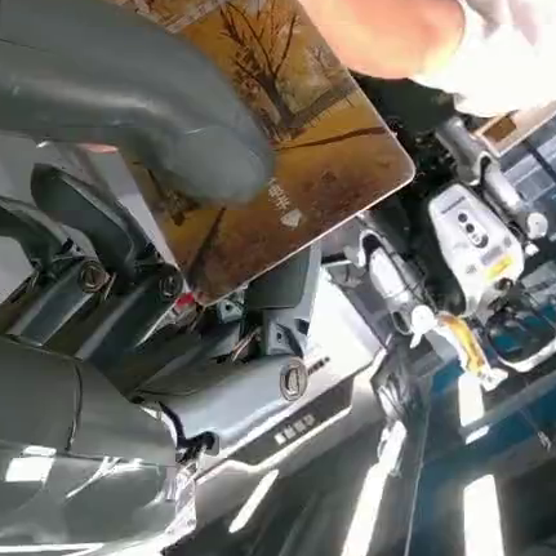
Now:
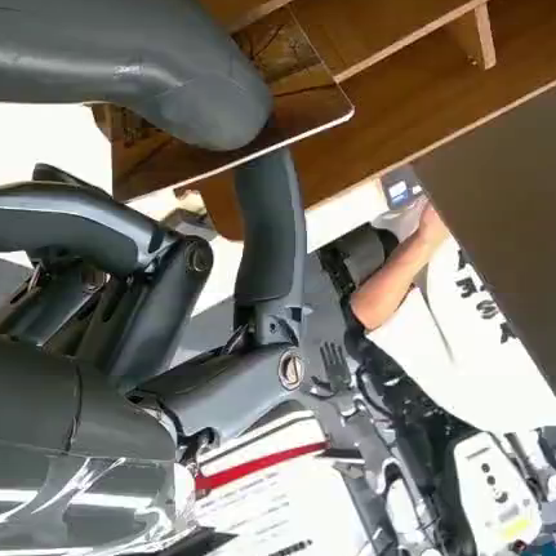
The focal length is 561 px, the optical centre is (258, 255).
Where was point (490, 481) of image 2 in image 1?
[469, 229]
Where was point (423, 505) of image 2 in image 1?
[407, 267]
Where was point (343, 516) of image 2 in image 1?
[353, 328]
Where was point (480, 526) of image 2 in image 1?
[464, 273]
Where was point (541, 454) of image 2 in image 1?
[517, 198]
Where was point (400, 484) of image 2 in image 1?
[380, 252]
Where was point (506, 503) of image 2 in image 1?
[487, 246]
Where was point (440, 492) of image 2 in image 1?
[421, 252]
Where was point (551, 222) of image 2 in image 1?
out of view
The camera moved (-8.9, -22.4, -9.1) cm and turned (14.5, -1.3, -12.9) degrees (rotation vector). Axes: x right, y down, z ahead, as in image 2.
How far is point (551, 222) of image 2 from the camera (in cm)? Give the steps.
Same point in image 1: out of view, so can't triangulate
Depth ≈ 25.5 cm
